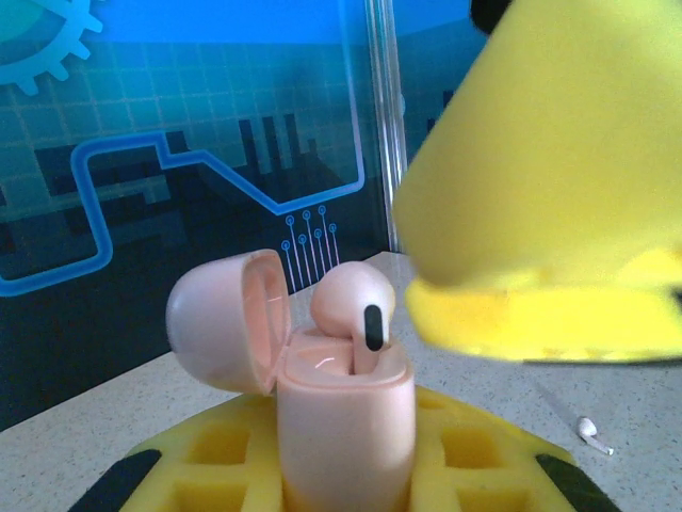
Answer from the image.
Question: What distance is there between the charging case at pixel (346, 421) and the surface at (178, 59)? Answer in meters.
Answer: Approximately 0.614 meters.

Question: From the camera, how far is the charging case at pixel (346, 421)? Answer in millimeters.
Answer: Approximately 51 millimeters.

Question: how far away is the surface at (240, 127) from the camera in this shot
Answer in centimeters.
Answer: Approximately 62.6 centimeters.

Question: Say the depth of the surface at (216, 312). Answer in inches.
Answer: Approximately 2.4 inches.

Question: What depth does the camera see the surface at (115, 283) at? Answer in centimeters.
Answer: Approximately 52.9 centimeters.

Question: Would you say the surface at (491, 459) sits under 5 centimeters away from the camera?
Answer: No.

